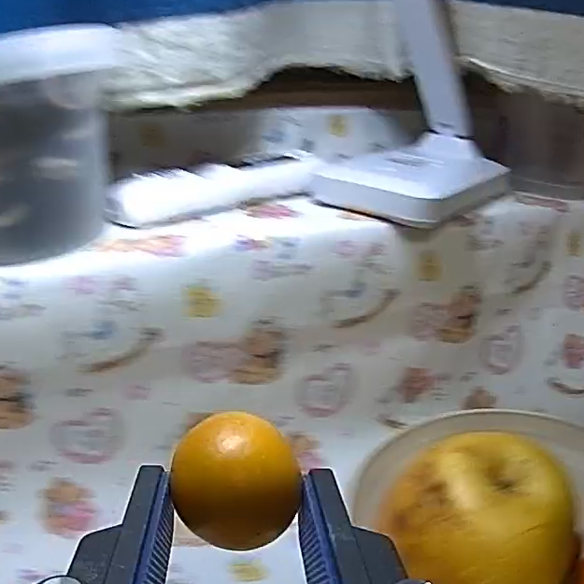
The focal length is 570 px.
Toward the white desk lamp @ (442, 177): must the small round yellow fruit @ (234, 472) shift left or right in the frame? right
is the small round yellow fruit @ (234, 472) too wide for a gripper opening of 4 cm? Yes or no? no
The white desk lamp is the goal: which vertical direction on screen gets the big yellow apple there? up
